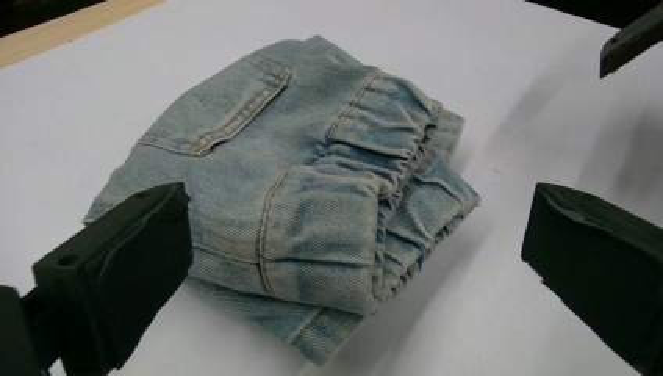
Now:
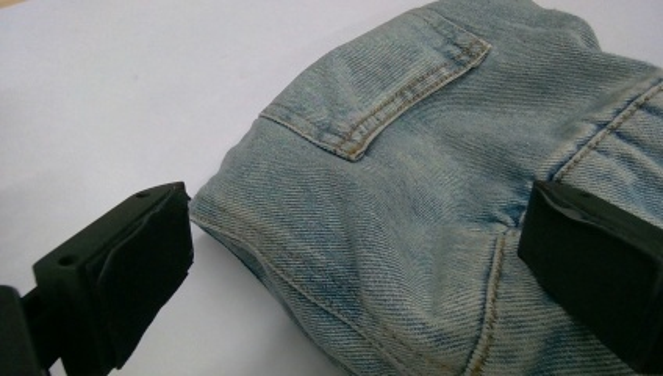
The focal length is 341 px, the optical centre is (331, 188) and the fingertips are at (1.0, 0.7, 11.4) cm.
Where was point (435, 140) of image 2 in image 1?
[269, 138]
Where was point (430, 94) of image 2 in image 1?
[261, 110]
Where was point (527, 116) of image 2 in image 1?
[320, 110]
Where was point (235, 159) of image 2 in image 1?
[119, 173]
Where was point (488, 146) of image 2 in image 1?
[296, 131]
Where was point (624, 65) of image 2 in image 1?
[360, 69]
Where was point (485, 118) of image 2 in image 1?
[297, 117]
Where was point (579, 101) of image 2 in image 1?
[345, 94]
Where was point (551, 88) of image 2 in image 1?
[328, 90]
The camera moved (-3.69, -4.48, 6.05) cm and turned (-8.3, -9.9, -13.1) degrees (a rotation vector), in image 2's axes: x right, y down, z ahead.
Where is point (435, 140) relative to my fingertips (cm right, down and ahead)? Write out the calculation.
In image 1: (269, 138)
Lens distortion: small
With the camera's turn undone = (269, 138) rotated by (8.3, 9.9, 13.1) degrees = (346, 81)
Parallax in x = 346 - 435 = -89 px
Pixels from centre = 346 - 331 = 15 px
Depth = (focal length × move right - pixels from centre × move ahead) / parallax = (341 × (-3.69) - 15 × 6.05) / (-89) = (-1258.29 - 90.75) / (-89) = -1349.04 / (-89) = 15.2 cm
Right of the camera = (x - centre x) × depth / focal length = (435 - 331) × 15.2 / 341 = 4.6 cm
Down from the camera = (y - centre y) × depth / focal length = (140 - 188) × 15.2 / 341 = -2.1 cm
From the fingertips = (right, down, depth) - fingertips = (4.6, -2.1, 15.2) - (1.0, 0.7, 11.4) = (3.6, -2.8, 3.8) cm
Is that point where the fingertips would close? no
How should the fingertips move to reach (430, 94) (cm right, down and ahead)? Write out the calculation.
In image 1: (261, 110)
Lens distortion: small
With the camera's turn undone = (261, 110) rotated by (8.3, 9.9, 13.1) degrees = (344, 50)
Parallax in x = 344 - 430 = -86 px
Pixels from centre = 344 - 331 = 13 px
Depth = (focal length × move right - pixels from centre × move ahead) / parallax = (341 × (-3.69) - 13 × 6.05) / (-86) = (-1258.29 - 78.65) / (-86) = -1336.94 / (-86) = 15.5 cm
Right of the camera = (x - centre x) × depth / focal length = (430 - 331) × 15.5 / 341 = 4.5 cm
Down from the camera = (y - centre y) × depth / focal length = (94 - 188) × 15.5 / 341 = -4.3 cm
From the fingertips = (right, down, depth) - fingertips = (4.5, -4.3, 15.5) - (1.0, 0.7, 11.4) = (3.5, -5.0, 4.1) cm
Is that point where the fingertips would close? no
